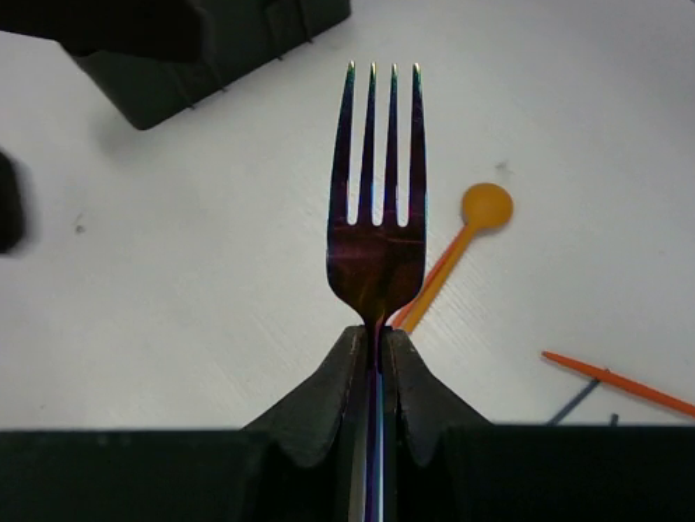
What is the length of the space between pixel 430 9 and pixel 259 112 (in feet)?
0.62

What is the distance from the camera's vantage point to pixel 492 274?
423mm

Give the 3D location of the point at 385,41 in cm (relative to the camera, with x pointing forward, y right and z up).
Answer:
(50.4, 3.5, 20.2)

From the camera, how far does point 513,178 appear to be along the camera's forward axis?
448 millimetres

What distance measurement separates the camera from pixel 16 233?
0.08m

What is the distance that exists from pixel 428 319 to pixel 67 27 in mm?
323

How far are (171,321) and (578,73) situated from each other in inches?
15.90

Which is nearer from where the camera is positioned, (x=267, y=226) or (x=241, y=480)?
(x=241, y=480)

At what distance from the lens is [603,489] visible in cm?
3.0

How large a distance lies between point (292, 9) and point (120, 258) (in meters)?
0.25

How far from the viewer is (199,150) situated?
48.2cm

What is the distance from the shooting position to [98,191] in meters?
0.48

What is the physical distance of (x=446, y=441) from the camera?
3.5cm

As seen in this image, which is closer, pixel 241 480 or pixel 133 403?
pixel 241 480

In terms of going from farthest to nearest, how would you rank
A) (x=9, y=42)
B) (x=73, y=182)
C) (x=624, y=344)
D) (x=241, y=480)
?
1. (x=9, y=42)
2. (x=73, y=182)
3. (x=624, y=344)
4. (x=241, y=480)

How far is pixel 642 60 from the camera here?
0.47 metres

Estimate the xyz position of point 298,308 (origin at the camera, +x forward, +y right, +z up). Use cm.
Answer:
(42.8, -3.7, -3.7)

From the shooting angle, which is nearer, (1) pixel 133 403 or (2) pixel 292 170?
(1) pixel 133 403

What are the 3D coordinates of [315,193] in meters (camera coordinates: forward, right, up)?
(0.458, -0.026, 0.055)

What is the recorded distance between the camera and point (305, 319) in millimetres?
424

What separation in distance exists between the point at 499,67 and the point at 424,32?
0.08 metres

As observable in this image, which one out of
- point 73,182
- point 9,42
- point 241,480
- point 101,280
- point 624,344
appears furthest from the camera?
point 9,42

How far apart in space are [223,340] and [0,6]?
0.31 meters
